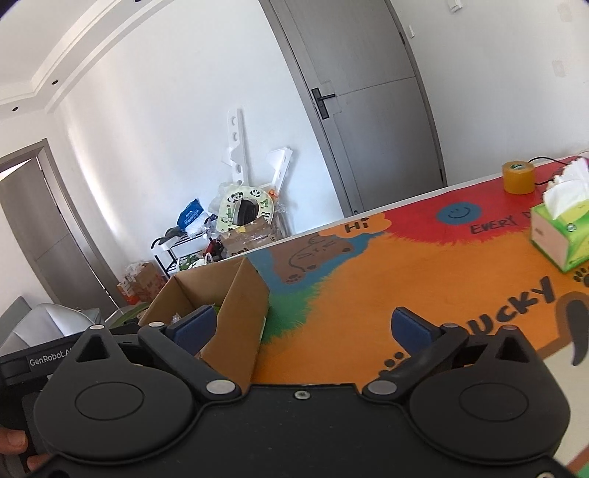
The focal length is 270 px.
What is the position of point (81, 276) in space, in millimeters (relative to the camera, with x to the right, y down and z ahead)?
(-2275, 353, 2130)

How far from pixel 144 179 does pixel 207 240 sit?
0.801m

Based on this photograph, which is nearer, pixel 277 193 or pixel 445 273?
pixel 445 273

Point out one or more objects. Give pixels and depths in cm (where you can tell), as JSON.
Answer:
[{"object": "green tissue box", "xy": [561, 235]}, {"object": "mat", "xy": [405, 272], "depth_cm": 39.6}]

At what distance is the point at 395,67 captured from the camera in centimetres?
156.5

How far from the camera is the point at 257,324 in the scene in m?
0.358

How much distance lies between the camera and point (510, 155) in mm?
920

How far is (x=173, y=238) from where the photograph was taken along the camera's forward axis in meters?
2.130

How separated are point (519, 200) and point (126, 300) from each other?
10.303 ft

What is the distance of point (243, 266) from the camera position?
1.258 ft

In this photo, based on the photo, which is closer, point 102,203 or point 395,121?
point 395,121

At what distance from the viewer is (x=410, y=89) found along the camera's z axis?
162.7cm

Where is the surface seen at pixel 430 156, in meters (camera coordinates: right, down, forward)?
(0.964, -0.649, 1.847)

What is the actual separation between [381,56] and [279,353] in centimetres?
195.6

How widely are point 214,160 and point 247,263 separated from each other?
70.60 inches

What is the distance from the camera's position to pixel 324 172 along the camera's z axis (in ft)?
6.457

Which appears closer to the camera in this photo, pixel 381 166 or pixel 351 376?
pixel 351 376

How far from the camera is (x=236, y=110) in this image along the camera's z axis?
5.810ft
